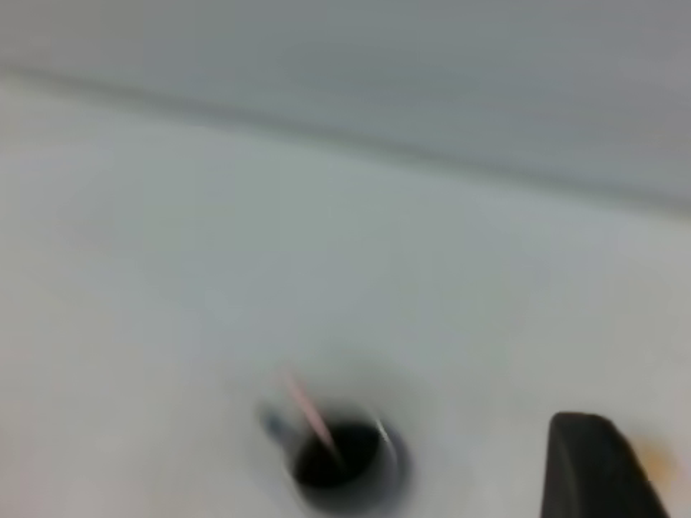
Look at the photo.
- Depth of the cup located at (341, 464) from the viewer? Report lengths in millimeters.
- 652 millimetres
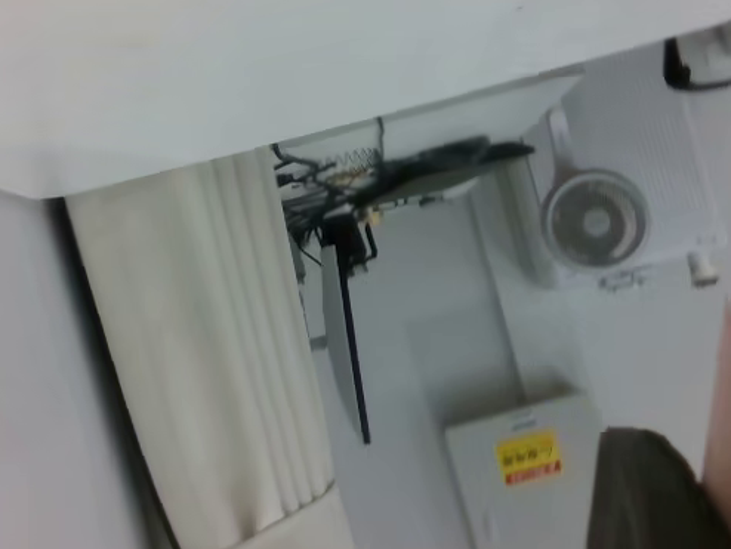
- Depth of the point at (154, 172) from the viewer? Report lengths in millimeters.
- 719 millimetres
